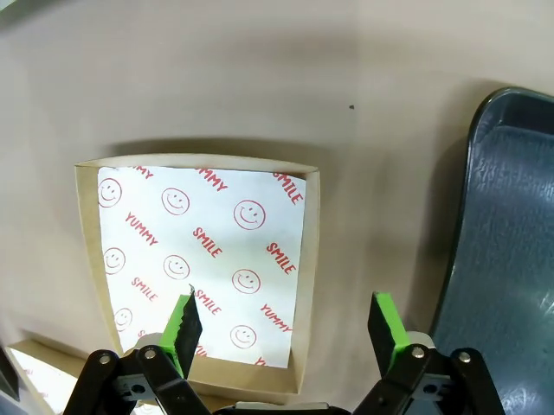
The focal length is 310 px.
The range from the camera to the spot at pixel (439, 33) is 0.130 m.
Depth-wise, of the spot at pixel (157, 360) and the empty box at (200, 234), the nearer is the spot at pixel (157, 360).
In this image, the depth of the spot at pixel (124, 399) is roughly 0.085 m.
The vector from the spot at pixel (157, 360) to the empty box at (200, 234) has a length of 0.103 m.
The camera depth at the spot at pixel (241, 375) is 0.193 m.
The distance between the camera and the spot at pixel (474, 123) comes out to 0.118 m.
